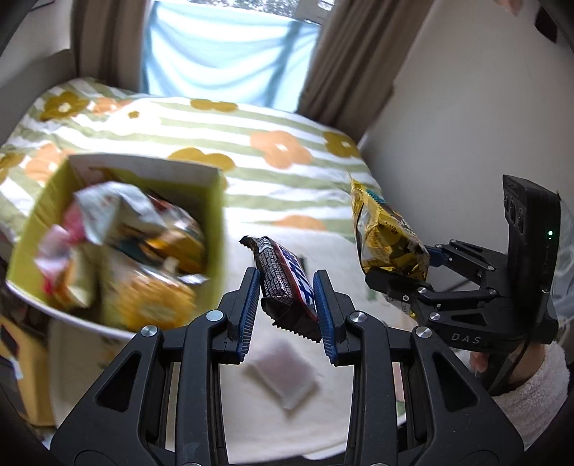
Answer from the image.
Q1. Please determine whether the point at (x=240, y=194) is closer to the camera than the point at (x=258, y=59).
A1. Yes

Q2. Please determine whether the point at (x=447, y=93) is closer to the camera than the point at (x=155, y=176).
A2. No

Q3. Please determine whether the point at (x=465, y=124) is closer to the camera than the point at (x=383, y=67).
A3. Yes

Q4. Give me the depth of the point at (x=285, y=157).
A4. ~36 inches

